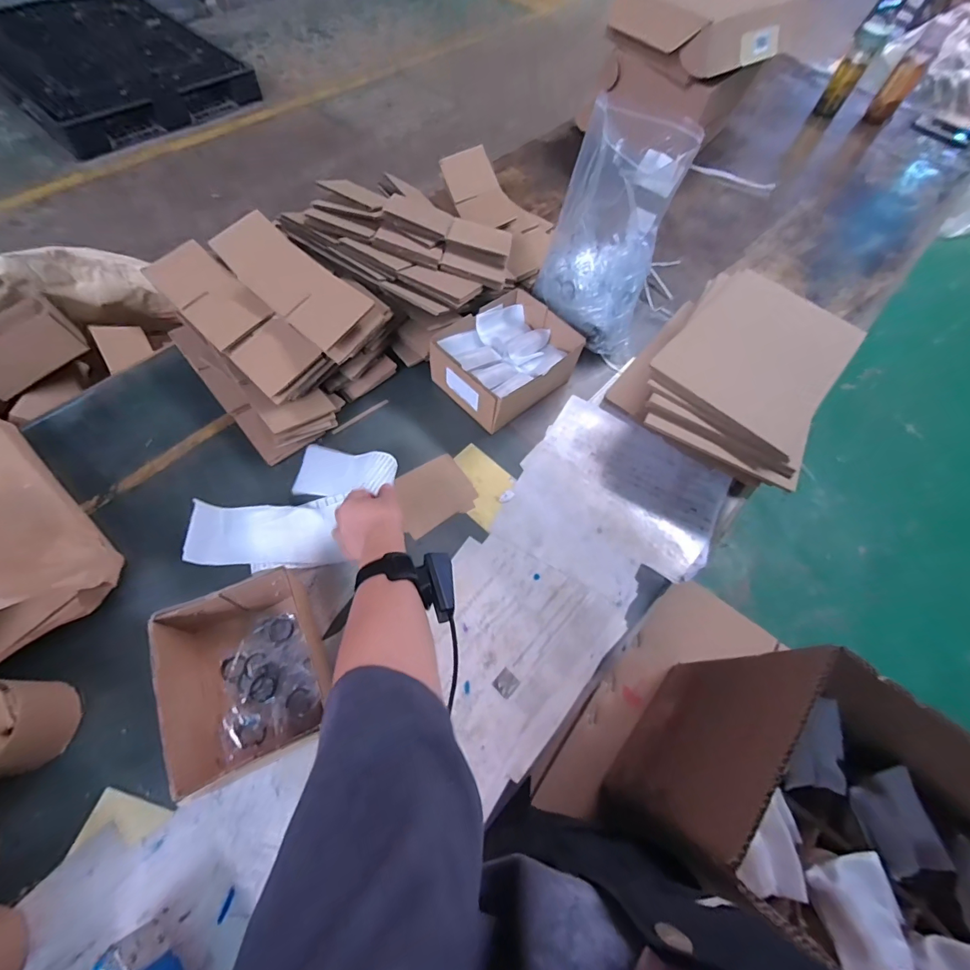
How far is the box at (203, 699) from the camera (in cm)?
49.4
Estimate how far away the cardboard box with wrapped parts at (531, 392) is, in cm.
71.7
